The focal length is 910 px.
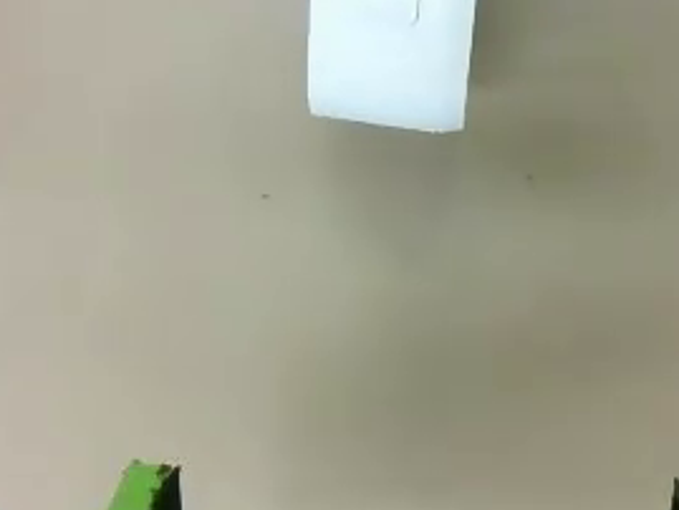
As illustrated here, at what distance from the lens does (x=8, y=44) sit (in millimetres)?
339

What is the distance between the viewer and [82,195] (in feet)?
1.20

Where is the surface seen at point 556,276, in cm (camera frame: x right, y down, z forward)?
(8.7, 0.9, 36.2)

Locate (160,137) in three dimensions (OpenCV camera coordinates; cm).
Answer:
(-7.0, -4.5, 35.0)

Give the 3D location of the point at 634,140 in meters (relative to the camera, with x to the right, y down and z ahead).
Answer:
(0.112, -0.043, 0.332)

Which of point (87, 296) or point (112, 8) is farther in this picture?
point (87, 296)

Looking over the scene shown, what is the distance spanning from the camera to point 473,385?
38.8cm

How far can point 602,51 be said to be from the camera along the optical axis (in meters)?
0.32

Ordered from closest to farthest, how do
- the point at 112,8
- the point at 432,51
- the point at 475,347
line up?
the point at 432,51 < the point at 112,8 < the point at 475,347

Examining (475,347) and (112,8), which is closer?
(112,8)

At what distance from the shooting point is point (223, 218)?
1.196ft

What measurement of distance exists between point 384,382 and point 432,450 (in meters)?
0.04

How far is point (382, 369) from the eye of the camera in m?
0.39

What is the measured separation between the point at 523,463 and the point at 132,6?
0.849 feet

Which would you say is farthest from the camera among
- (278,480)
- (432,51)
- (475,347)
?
(278,480)

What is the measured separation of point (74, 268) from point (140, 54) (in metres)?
0.10

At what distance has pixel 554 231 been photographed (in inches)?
13.90

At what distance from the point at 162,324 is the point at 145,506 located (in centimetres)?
27.0

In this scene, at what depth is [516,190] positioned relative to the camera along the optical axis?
1.139 feet

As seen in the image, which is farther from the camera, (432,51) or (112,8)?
(112,8)

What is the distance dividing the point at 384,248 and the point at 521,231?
55mm

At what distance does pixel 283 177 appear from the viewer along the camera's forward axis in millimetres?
354

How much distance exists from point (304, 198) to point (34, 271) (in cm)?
12.7
